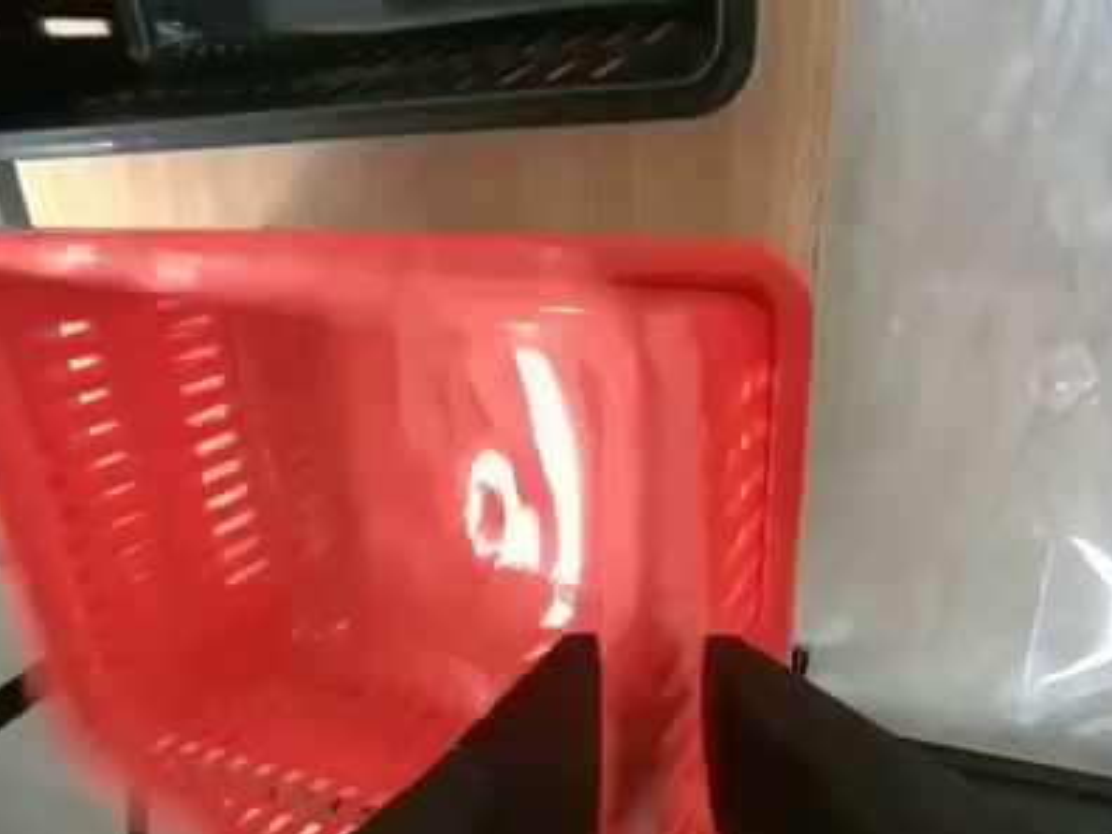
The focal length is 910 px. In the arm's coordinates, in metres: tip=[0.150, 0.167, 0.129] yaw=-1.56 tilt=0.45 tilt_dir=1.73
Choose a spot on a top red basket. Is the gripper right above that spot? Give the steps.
Top red basket: at (386, 537)
Going straight down, the gripper lands at: (847, 392)
Offset right in the picture ≈ -0.104 m
Offset up in the picture ≈ -0.039 m
Picture right, in the arm's axes = (cos(yaw), sin(yaw)) = (cos(-1.56), sin(-1.56)) = (0.011, -1.000)
Picture up, in the arm's axes = (-sin(yaw), cos(yaw)) = (1.000, 0.011)
Move = offset right × picture right + offset up × picture up = -0.104 × (0.011, -1.000) + (-0.039) × (1.000, 0.011) = (-0.040, 0.104) m
Target = tip + move = (0.150, 0.167) + (-0.040, 0.104) = (0.110, 0.271) m
Distance to move = √((-0.040)² + 0.104²) = 0.111 m
Lined up (within 0.02 m)? 0.111 ≥ 0.02, so no
